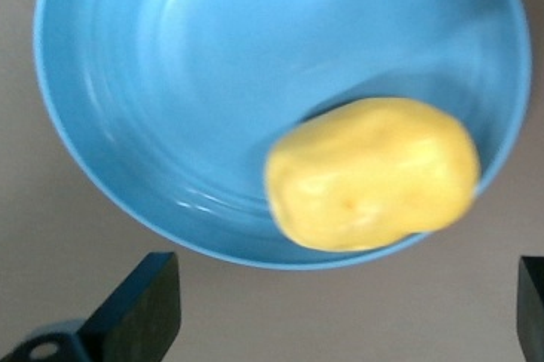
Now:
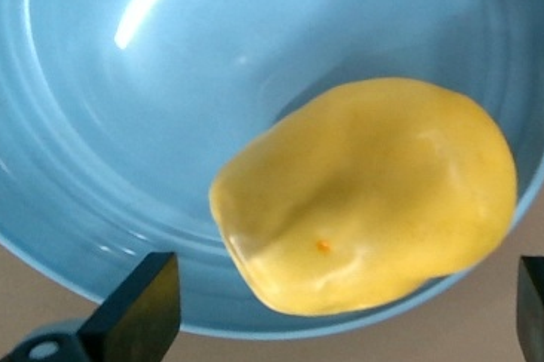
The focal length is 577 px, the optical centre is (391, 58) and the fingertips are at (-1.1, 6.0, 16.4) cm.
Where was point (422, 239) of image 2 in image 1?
[415, 207]
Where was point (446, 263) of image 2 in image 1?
[427, 224]
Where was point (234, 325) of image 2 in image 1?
[280, 260]
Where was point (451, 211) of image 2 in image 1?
[437, 190]
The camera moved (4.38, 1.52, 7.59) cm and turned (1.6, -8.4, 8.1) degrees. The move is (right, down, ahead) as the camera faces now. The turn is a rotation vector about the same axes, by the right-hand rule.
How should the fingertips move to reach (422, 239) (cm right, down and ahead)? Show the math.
Match in image 1: (415, 207)
Lens distortion: small
Without the rotation = (415, 207) rotated by (-1.6, 8.4, -8.1) degrees = (524, 216)
Shift in x = 524 - 422 = 102 px
Pixels from centre = 524 - 391 = 133 px
Depth = (focal length * move right - pixels from centre * move ahead) / shift = (577 * 4.38 - 133 * 7.59) / 102 = (2527.26 - 1009.47) / 102 = 1517.79 / 102 = 14.9 cm
Right of the camera = (x - centre x) * depth / focal length = (422 - 391) * 14.9 / 577 = 0.8 cm
Down from the camera = (y - centre y) * depth / focal length = (239 - 58) * 14.9 / 577 = 4.7 cm
From the fingertips = (right, down, depth) - fingertips = (0.8, 4.7, 14.9) - (-1.1, 6.0, 16.4) = (1.9, -1.3, -1.5) cm
Is that point where the fingertips would close? maybe
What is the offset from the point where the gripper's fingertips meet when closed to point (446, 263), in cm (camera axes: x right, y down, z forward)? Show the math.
Match in image 1: (427, 224)
Lens distortion: small
Without the rotation = (427, 224) rotated by (-1.6, 8.4, -8.1) degrees = (539, 233)
Shift in x = 539 - 446 = 93 px
Pixels from centre = 539 - 391 = 148 px
Depth = (focal length * move right - pixels from centre * move ahead) / shift = (577 * 4.38 - 148 * 7.59) / 93 = (2527.26 - 1123.32) / 93 = 1403.94 / 93 = 15.1 cm
Right of the camera = (x - centre x) * depth / focal length = (446 - 391) * 15.1 / 577 = 1.4 cm
Down from the camera = (y - centre y) * depth / focal length = (263 - 58) * 15.1 / 577 = 5.4 cm
From the fingertips = (right, down, depth) - fingertips = (1.4, 5.4, 15.1) - (-1.1, 6.0, 16.4) = (2.5, -0.6, -1.3) cm
Is that point where the fingertips would close? maybe
